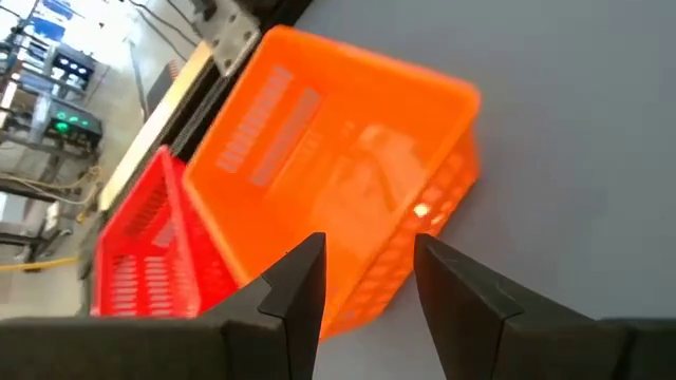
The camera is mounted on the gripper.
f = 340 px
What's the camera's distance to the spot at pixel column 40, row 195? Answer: 3.40 m
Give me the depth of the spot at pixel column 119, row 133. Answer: 3.06 m
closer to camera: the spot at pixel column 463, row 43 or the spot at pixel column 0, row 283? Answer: The spot at pixel column 463, row 43
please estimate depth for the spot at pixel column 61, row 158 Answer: 3.38 m
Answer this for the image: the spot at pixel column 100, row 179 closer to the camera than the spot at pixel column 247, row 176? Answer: No
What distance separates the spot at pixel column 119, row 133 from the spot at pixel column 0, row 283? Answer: 2.24 m
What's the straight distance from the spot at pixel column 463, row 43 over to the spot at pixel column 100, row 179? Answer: 3.62 m
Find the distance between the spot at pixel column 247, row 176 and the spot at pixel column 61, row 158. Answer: 4.19 m
